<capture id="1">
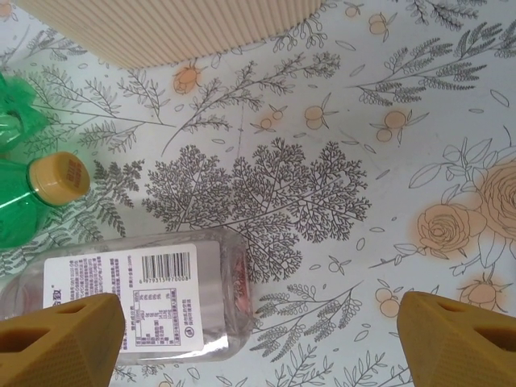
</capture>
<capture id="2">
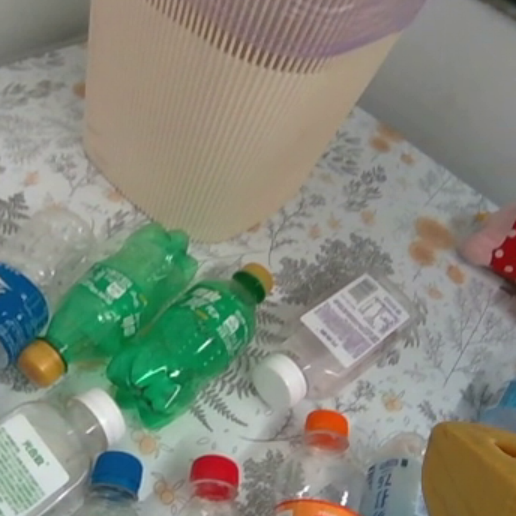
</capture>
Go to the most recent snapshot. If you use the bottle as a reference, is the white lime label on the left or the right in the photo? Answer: left
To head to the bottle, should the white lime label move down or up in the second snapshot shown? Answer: up
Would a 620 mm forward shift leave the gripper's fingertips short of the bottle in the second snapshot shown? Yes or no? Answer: no
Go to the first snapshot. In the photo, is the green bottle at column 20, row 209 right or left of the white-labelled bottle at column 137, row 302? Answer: left
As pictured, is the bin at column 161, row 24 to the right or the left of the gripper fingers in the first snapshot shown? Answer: left
